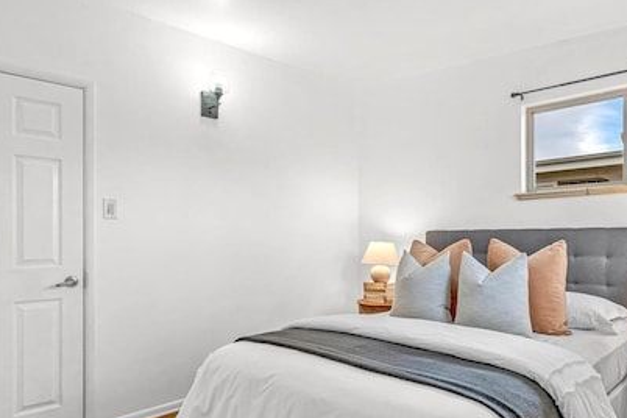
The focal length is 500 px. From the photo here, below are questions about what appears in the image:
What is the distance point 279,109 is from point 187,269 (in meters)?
1.46

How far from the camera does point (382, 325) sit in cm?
243

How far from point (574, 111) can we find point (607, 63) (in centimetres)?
36

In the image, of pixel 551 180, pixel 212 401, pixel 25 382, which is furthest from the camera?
pixel 551 180

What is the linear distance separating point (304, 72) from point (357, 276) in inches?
73.3

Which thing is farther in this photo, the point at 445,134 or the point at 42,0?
the point at 445,134

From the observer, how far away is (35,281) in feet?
9.57

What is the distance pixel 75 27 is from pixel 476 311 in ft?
9.00

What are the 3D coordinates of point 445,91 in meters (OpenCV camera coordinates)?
(1.08, -0.95, 4.05)

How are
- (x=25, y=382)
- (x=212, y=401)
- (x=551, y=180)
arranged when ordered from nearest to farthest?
(x=212, y=401), (x=25, y=382), (x=551, y=180)

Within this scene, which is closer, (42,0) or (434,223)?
(42,0)

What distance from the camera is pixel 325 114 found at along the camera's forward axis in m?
4.46

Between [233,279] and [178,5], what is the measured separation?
71.8 inches

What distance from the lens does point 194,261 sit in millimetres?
3518

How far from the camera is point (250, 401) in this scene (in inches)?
80.6

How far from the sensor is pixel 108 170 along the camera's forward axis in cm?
317

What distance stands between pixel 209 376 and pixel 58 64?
1.96m

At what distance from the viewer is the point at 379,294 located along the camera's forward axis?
3.96 meters

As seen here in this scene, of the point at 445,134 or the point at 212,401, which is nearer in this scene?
the point at 212,401

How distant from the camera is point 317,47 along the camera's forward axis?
147 inches

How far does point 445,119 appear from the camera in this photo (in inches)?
159

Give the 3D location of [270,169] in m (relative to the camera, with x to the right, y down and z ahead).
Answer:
(-0.32, -0.30, 4.00)

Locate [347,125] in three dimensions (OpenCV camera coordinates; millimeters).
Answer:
(323, -757, 4658)
